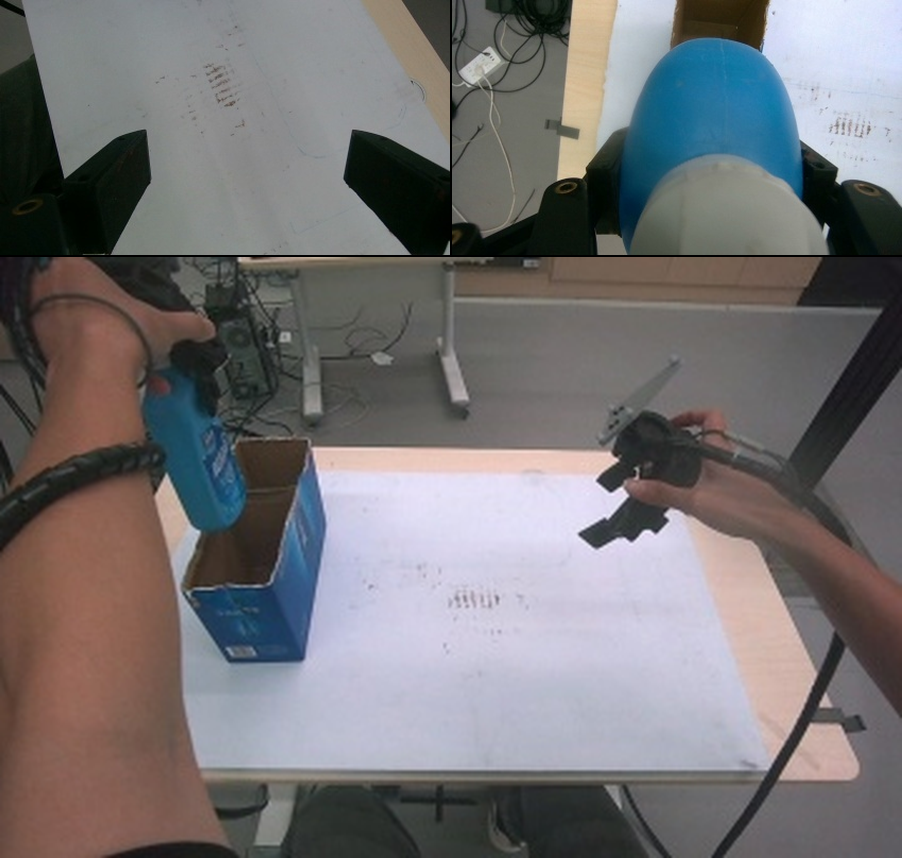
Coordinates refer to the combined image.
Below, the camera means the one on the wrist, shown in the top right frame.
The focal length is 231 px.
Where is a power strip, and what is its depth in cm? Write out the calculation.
Location: (477, 66)
Opposite edges: (474, 58), (487, 75)
Size in pixels = √((487 − 474)² + (75 − 58)²) = 21 px
True size ≈ 9.9 cm
Distance = focal length × true size ÷ size in pixels = 231 × 9.9 ÷ 21 = 108.9 cm
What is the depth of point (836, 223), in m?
0.070
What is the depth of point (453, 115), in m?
1.164
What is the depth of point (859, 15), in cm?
39.2
